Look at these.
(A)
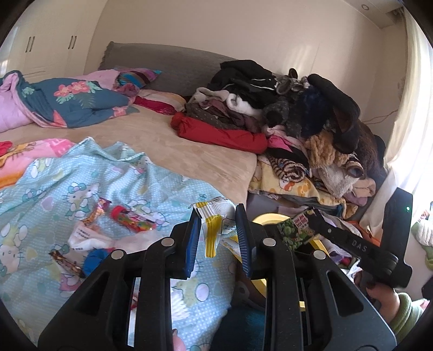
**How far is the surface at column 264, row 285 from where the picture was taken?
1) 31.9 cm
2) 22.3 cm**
2

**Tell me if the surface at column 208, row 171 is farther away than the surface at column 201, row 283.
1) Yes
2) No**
1

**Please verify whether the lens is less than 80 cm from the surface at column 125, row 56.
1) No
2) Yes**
1

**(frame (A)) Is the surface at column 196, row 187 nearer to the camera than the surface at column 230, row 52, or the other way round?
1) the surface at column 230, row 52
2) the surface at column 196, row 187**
2

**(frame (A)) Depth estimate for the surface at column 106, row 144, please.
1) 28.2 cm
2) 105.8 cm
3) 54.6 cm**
3

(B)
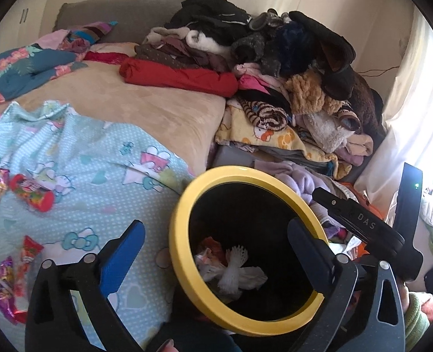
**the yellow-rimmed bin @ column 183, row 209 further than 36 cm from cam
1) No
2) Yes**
1

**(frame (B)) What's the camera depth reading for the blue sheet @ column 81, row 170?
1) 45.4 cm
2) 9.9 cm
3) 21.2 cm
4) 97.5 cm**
3

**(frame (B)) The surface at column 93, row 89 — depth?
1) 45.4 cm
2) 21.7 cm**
1

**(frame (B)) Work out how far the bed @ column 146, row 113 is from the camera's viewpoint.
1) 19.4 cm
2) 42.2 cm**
2

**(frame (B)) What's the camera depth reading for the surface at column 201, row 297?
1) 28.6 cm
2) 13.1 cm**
2

